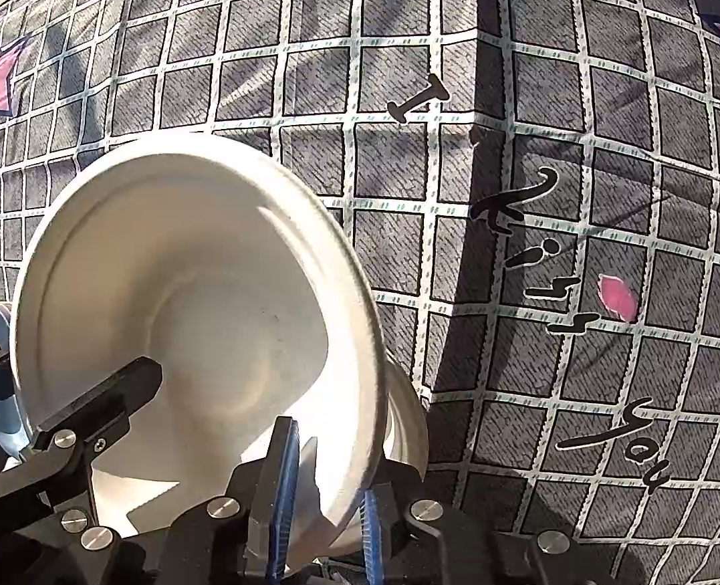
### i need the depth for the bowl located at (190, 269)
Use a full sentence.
Seen from the camera, the bowl located at (190, 269) lies at a depth of 147 mm.

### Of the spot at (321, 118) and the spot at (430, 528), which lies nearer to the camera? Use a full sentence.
Of the two, the spot at (321, 118) and the spot at (430, 528), the one nearest the camera is the spot at (430, 528).

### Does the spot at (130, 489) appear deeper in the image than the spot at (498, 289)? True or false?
False.

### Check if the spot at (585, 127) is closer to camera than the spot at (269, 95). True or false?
True.

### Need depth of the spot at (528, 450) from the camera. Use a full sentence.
The estimated depth of the spot at (528, 450) from the camera is 203 mm.

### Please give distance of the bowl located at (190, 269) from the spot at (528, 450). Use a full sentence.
As the crow flies, the bowl located at (190, 269) to the spot at (528, 450) is 192 mm.

